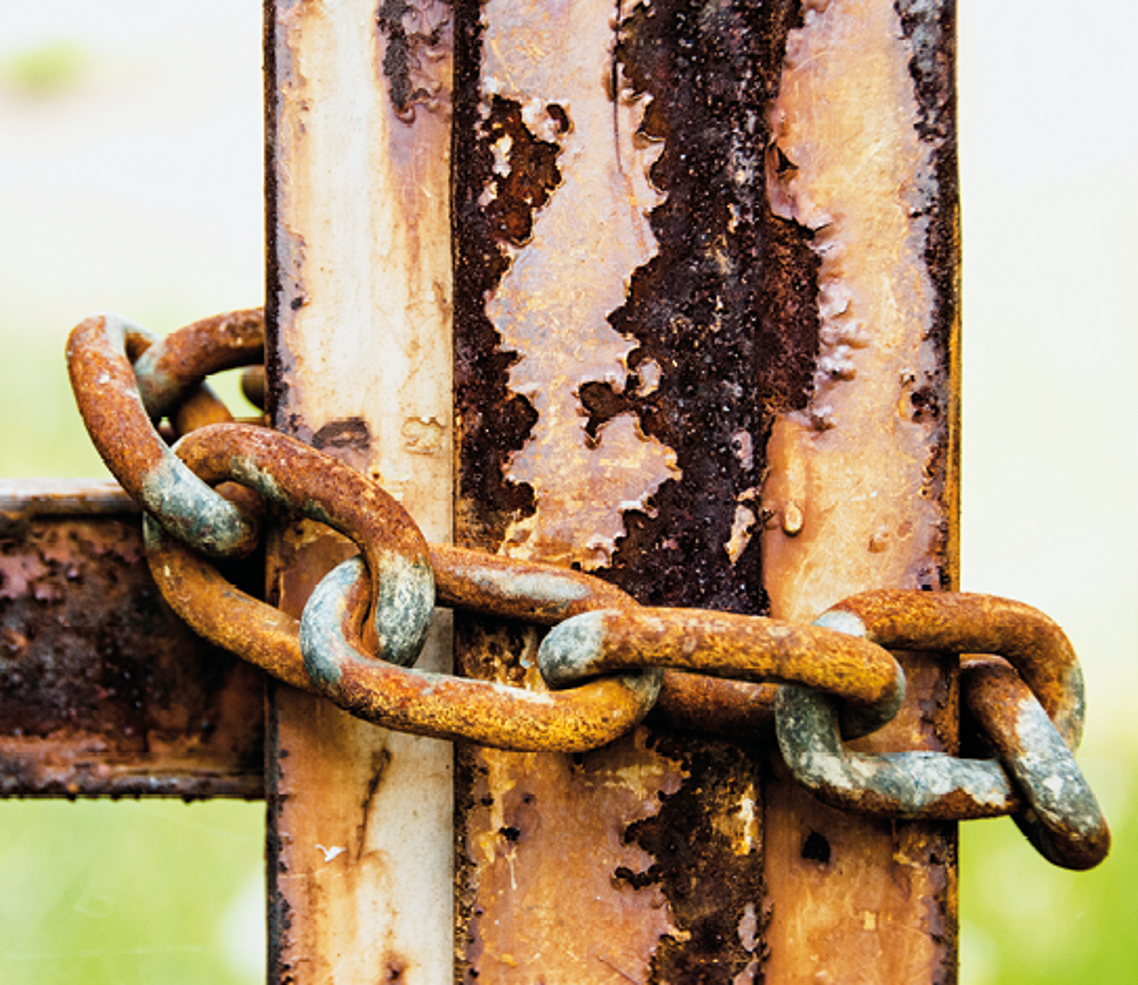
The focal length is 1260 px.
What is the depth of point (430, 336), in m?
0.20
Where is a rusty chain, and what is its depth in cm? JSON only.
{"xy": [587, 621], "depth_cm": 16.4}
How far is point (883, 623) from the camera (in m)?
0.17
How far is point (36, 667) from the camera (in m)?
0.21
